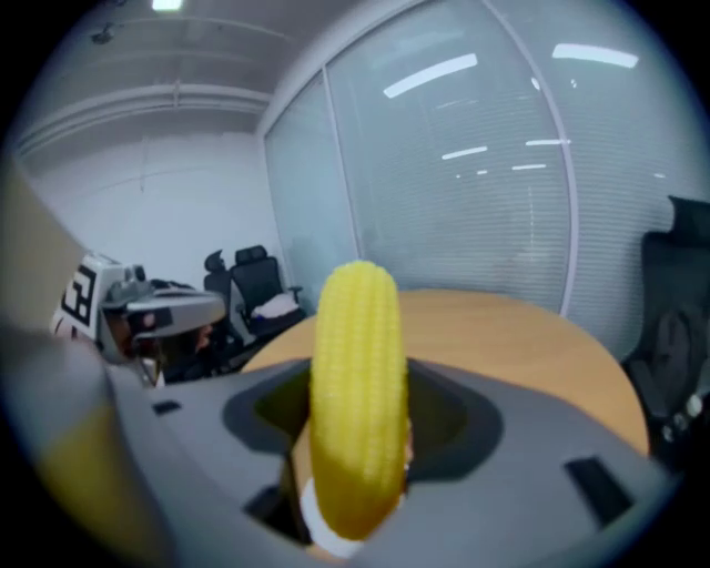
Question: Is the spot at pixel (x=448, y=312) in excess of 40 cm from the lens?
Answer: Yes.

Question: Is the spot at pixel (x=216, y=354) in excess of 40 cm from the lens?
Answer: Yes.

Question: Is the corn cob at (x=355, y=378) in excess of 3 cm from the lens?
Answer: Yes.

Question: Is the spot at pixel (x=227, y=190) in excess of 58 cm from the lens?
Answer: Yes.

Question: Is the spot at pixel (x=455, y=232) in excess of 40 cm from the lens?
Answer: Yes.

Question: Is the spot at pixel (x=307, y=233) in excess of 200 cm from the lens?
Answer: No.

